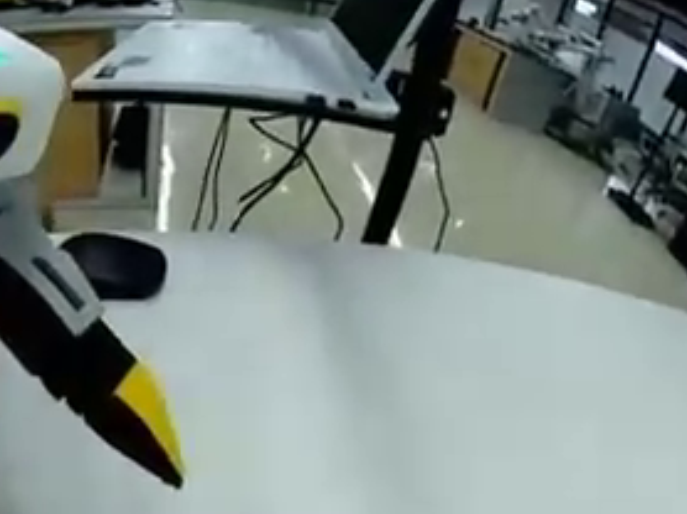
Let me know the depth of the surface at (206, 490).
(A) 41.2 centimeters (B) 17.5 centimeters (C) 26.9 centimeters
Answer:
C
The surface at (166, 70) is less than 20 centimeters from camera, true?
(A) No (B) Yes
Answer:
A
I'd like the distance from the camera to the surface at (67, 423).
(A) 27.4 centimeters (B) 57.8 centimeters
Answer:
A
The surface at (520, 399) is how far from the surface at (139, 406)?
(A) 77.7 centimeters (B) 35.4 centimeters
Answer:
B
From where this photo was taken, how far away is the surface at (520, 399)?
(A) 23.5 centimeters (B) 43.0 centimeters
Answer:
B
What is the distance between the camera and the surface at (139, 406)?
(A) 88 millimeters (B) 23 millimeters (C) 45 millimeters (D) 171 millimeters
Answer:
D
